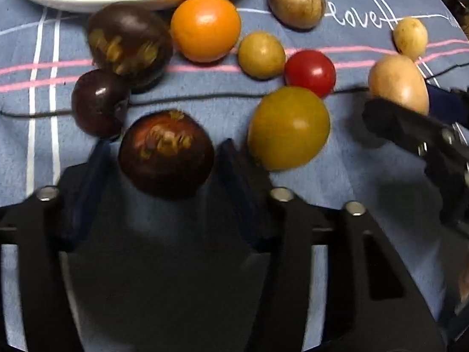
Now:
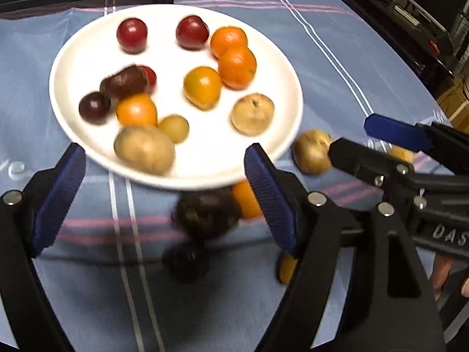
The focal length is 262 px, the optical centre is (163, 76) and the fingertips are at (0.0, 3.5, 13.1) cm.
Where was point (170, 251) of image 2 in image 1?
[80, 81]
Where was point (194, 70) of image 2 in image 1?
out of view
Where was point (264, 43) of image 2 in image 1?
out of view
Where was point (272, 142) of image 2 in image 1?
out of view
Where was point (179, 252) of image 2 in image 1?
[89, 81]
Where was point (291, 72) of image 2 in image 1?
out of view
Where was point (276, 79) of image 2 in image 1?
out of view
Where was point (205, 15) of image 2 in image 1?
out of view
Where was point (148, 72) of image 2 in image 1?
out of view
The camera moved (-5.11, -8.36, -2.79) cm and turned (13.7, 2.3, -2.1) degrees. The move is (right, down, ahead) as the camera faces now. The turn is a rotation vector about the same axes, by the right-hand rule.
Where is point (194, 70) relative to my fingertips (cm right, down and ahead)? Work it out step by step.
In image 1: out of view, so can't triangulate
Estimated depth ≈ 24.7 cm
Right of the camera = (x − centre x) × depth / focal length = (194 − 163) × 24.7 / 262 = 2.9 cm
Down from the camera = (y − centre y) × depth / focal length = (70 − 76) × 24.7 / 262 = -0.6 cm
From the fingertips = (right, down, depth) − fingertips = (2.9, -0.6, 24.7) − (0.0, 3.5, 13.1) = (2.9, -4.1, 11.6) cm
Between the fingers? no
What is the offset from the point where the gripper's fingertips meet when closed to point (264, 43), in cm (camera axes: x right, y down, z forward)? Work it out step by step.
In image 1: out of view, so can't triangulate
Estimated depth ≈ 30.6 cm
Right of the camera ≈ 12.5 cm
Down from the camera ≈ -4.1 cm
From the fingertips = (right, down, depth) − fingertips = (12.5, -4.1, 30.6) − (0.0, 3.5, 13.1) = (12.5, -7.6, 17.5) cm
Between the fingers? no
